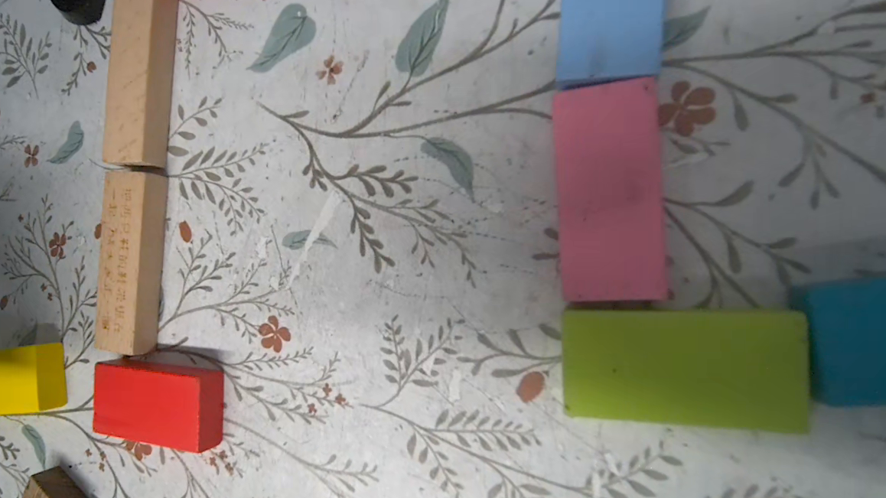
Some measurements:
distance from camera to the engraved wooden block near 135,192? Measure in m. 0.225
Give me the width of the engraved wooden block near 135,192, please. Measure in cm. 2.7
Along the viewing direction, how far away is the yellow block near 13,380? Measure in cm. 25.2
